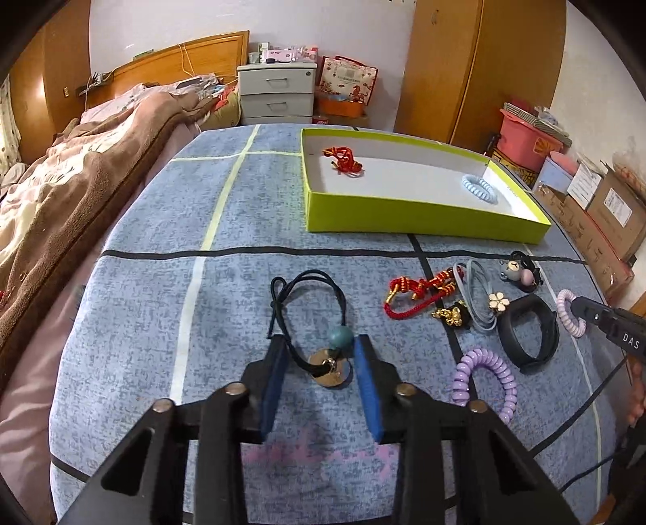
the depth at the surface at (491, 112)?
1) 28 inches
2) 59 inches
1
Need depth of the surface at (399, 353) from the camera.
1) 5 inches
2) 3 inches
1
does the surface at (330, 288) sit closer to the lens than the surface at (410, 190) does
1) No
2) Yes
2
